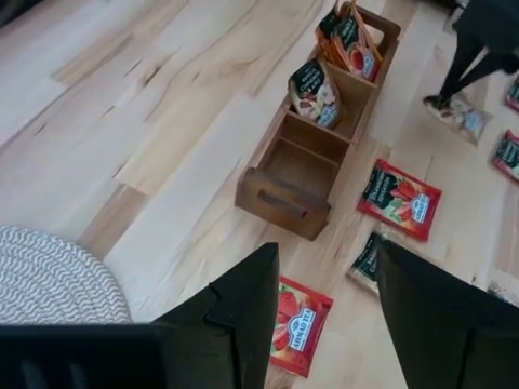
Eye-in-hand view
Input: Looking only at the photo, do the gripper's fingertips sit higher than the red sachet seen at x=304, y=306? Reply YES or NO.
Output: YES
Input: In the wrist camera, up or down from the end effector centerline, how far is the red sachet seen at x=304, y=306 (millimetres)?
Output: 126 down
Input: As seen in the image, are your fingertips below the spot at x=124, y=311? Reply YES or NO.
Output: NO
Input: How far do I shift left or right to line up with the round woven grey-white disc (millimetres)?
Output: 204 to the left
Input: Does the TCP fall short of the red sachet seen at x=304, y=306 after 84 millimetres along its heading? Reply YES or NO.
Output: YES
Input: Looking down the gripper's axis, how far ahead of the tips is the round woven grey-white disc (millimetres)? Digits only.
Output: 116
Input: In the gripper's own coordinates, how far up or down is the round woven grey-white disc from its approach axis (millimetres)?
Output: 85 down
